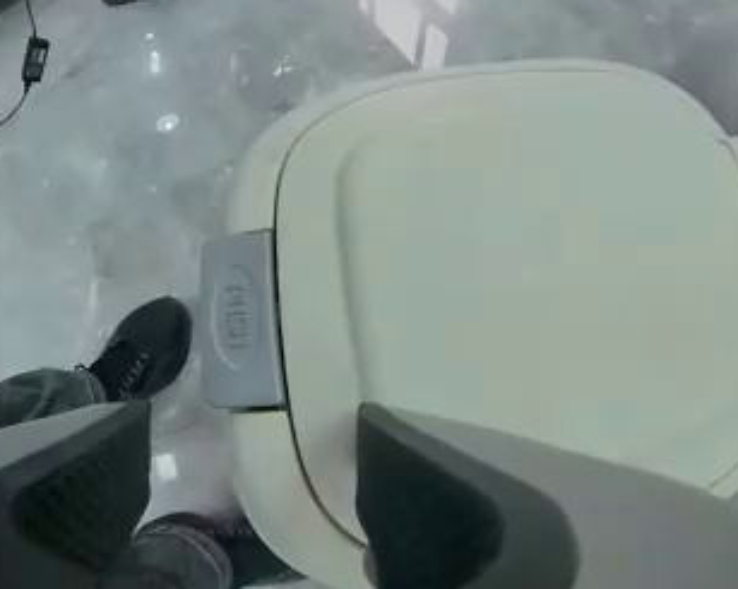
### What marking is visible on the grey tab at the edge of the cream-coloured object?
The grey tab bears raised lettering that appears to read "PUSH", with a curved line beside it.

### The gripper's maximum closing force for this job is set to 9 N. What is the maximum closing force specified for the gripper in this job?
9 N

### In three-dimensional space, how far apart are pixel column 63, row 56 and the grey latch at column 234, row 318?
119.2 cm

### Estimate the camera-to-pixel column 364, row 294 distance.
12.0 cm

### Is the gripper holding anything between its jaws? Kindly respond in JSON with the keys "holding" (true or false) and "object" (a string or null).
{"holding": false, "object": null}

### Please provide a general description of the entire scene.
The photo looks down on a large cream-coloured object with a rounded top panel and a grey tab on its left edge, standing on a glossy, grey-white floor. Two gripper jaws with dark tips extend into the lower part of the view. A person's dark shoes and trouser legs are visible at the lower left, and a black cable with a small inline box is at the upper left.

